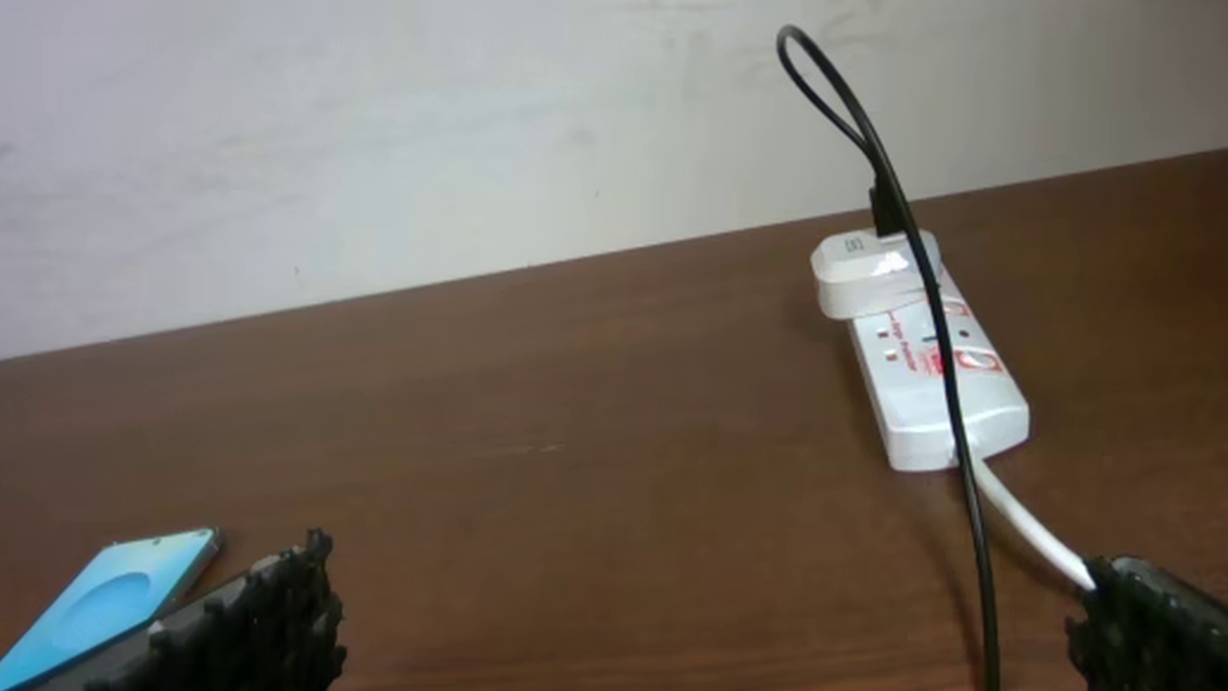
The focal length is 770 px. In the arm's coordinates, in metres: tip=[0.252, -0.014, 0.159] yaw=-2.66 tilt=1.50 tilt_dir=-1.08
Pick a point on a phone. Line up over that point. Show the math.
Phone: pixel (112, 597)
Spot straight below the gripper: below the picture
Error right in the picture ≈ -0.325 m
Error up in the picture ≈ 0.186 m
Picture right, in the arm's axes = (cos(yaw), sin(yaw)) = (cos(-2.66), sin(-2.66)) = (-0.886, -0.463)
Picture up, in the arm's axes = (-sin(yaw), cos(yaw)) = (0.463, -0.886)
Move = error right · picture right + error up · picture up = -0.325 · (-0.886, -0.463) + 0.186 · (0.463, -0.886) = (0.374, -0.014) m
Target = tip + move = (0.252, -0.014) + (0.374, -0.014) = (0.626, -0.028) m
Length of the move = √(0.374² + (-0.014)²) = 0.374 m
Lined up before moving (within 0.02 m)? 0.374 ≥ 0.02, so no
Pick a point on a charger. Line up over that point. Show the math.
Charger: pixel (979, 506)
Spot straight below the gripper: below the picture
Error right in the picture ≈ 0.078 m
Error up in the picture ≈ 0.168 m
Picture right, in the arm's axes = (cos(yaw), sin(yaw)) = (cos(-2.66), sin(-2.66)) = (-0.886, -0.463)
Picture up, in the arm's axes = (-sin(yaw), cos(yaw)) = (0.463, -0.886)
Move = error right · picture right + error up · picture up = 0.078 · (-0.886, -0.463) + 0.168 · (0.463, -0.886) = (0.009, -0.185) m
Target = tip + move = (0.252, -0.014) + (0.009, -0.185) = (0.261, -0.199) m
Length of the move = √(0.009² + (-0.185)²) = 0.185 m
Lined up before moving (within 0.02 m)? 0.185 ≥ 0.02, so no
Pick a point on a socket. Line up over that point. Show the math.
Socket: pixel (932, 362)
Spot straight below the gripper: below the picture
Error right in the picture ≈ 0.080 m
Error up in the picture ≈ 0.252 m
Picture right, in the arm's axes = (cos(yaw), sin(yaw)) = (cos(-2.66), sin(-2.66)) = (-0.886, -0.463)
Picture up, in the arm's axes = (-sin(yaw), cos(yaw)) = (0.463, -0.886)
Move = error right · picture right + error up · picture up = 0.080 · (-0.886, -0.463) + 0.252 · (0.463, -0.886) = (0.046, -0.260) m
Target = tip + move = (0.252, -0.014) + (0.046, -0.260) = (0.298, -0.274) m
Length of the move = √(0.046² + (-0.260)²) = 0.264 m
Lined up before moving (within 0.02 m)? 0.264 ≥ 0.02, so no
